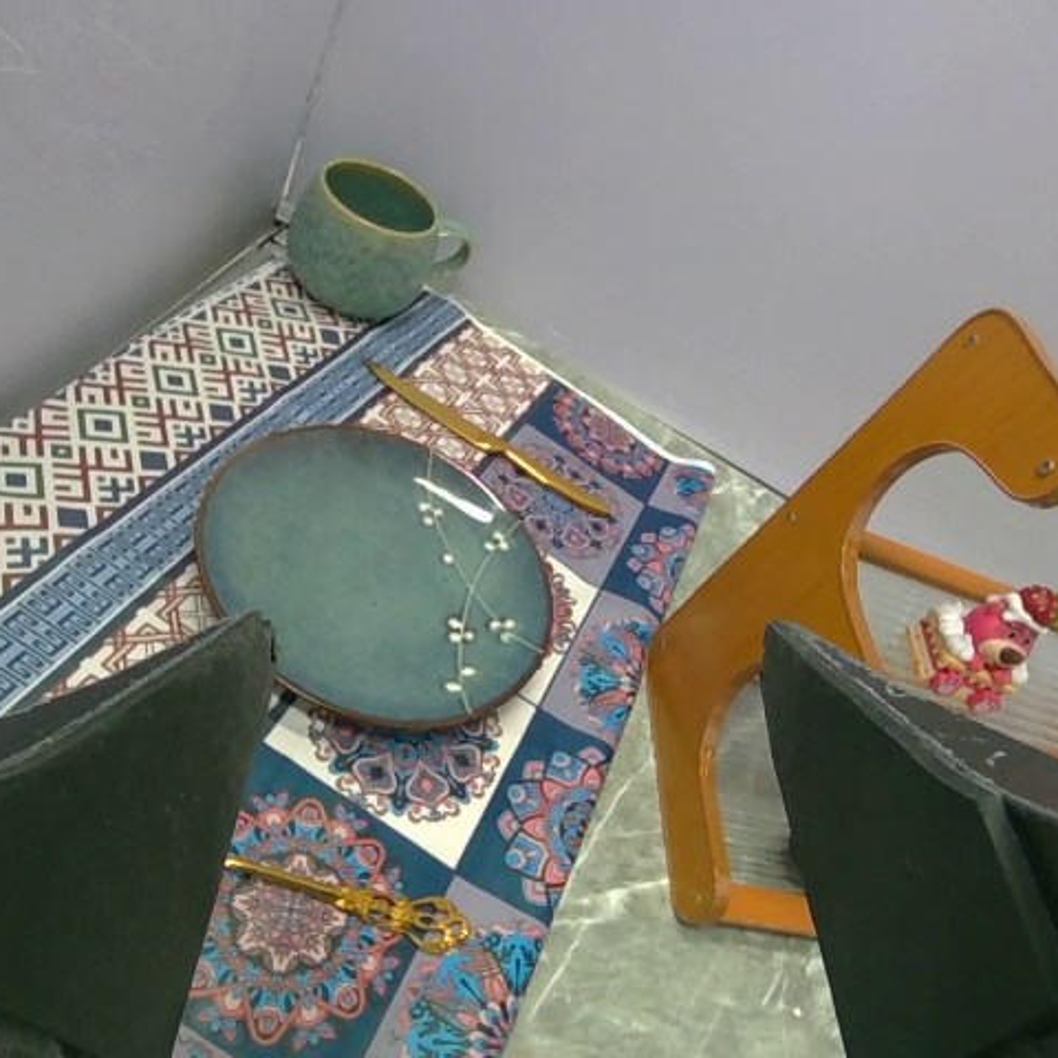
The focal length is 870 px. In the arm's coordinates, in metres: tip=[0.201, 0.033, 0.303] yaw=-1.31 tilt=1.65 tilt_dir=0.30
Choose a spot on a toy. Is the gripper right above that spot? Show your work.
Toy: at (973, 651)
Going straight down, the gripper lands at: (181, 1043)
Offset right in the picture ≈ 0.298 m
Offset up in the picture ≈ 0.172 m
Picture right, in the arm's axes = (cos(yaw), sin(yaw)) = (cos(-1.31), sin(-1.31)) = (0.258, -0.966)
Picture up, in the arm's axes = (-sin(yaw), cos(yaw)) = (0.966, 0.258)
Move = offset right · picture right + offset up · picture up = 0.298 · (0.258, -0.966) + 0.172 · (0.966, 0.258) = (0.243, -0.243) m
Goal = tip + move = (0.201, 0.033) + (0.243, -0.243) = (0.444, -0.210) m
Distance to move = √(0.243² + (-0.243)²) = 0.344 m
Lined up (within 0.02 m)? 0.344 ≥ 0.02, so no
